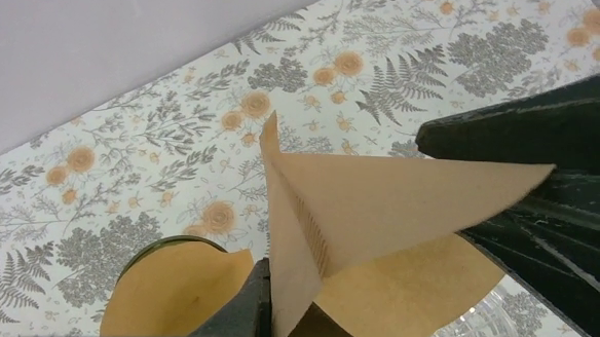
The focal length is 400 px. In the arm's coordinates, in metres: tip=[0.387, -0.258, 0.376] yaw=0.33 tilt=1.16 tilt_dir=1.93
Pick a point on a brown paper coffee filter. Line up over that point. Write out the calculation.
Brown paper coffee filter: pixel (172, 291)
Where the gripper would land: (297, 320)
Gap right in the picture ≈ -0.091 m
Gap up in the picture ≈ 0.012 m
Picture right, in the arm's axes = (cos(yaw), sin(yaw)) = (cos(0.33), sin(0.33)) = (0.946, 0.324)
Picture up, in the arm's axes = (-sin(yaw), cos(yaw)) = (-0.324, 0.946)
Move = gap right * picture right + gap up * picture up = -0.091 * (0.946, 0.324) + 0.012 * (-0.324, 0.946) = (-0.090, -0.018) m
New position = tip + move = (0.387, -0.258) + (-0.090, -0.018) = (0.297, -0.276) m
Distance to move = sqrt((-0.090)^2 + (-0.018)^2) = 0.092 m
Lined up before the move (within 0.02 m)? 0.092 >= 0.02, so no
